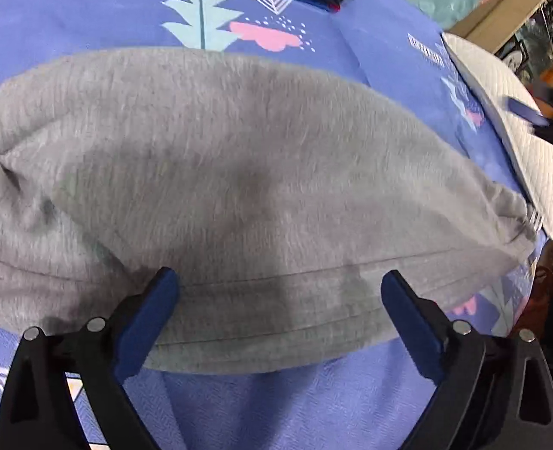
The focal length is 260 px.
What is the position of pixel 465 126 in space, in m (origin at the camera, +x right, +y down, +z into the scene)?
(0.387, -0.190, 0.408)

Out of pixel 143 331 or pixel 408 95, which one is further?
pixel 408 95

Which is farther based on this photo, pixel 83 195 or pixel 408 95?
pixel 408 95

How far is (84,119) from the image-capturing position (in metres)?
0.082

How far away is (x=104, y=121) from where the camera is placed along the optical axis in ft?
0.283

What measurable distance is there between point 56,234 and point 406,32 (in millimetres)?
675

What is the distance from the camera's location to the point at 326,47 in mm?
262

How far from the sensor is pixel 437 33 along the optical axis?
523mm

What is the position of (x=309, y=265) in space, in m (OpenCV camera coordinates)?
(0.016, 0.020, 0.130)

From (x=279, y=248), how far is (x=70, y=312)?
102mm

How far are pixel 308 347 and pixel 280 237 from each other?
0.056 meters

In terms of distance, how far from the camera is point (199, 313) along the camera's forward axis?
10.6 centimetres

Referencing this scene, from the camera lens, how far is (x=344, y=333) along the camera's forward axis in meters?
0.122

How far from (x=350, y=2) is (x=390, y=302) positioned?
0.496 metres

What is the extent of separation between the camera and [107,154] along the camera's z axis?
0.291ft

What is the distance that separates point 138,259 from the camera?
10.0 centimetres

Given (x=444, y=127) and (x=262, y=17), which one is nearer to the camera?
(x=262, y=17)

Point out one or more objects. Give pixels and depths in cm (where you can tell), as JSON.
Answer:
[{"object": "purple sheet", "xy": [63, 11]}, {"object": "grey pants", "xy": [214, 182], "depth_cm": 11.7}]
